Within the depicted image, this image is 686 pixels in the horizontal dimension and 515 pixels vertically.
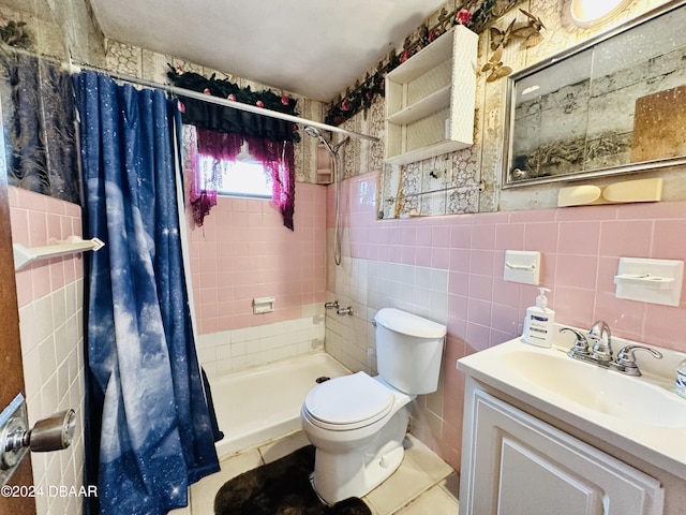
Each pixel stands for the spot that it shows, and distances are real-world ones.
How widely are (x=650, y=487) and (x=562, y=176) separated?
0.90m

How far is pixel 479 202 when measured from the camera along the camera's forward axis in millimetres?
1278

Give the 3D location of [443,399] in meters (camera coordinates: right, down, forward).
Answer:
(0.52, 0.74, 1.46)

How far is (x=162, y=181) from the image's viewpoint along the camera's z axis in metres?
1.27

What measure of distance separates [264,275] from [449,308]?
142cm

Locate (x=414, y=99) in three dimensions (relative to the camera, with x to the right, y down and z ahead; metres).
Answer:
(0.40, -0.90, 1.59)

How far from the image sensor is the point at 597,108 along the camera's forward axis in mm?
936

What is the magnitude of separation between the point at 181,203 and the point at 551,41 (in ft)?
5.44

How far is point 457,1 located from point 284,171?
1.42m

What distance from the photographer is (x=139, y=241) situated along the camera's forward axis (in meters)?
1.19

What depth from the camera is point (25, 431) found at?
15.3 inches

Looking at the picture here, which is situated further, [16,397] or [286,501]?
[286,501]

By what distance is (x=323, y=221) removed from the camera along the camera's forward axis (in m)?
2.44

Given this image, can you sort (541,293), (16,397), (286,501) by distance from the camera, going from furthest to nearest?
(286,501)
(541,293)
(16,397)

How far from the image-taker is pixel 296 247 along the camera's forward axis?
2.34 meters

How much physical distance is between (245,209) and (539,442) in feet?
6.65

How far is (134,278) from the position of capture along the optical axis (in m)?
1.21

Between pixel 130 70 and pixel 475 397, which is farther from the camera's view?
pixel 130 70

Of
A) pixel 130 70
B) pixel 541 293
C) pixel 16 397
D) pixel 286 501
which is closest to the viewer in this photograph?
pixel 16 397

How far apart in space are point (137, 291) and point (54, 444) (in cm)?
95

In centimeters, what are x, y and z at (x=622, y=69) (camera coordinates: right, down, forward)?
(88, -59, 88)

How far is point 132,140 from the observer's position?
119 centimetres
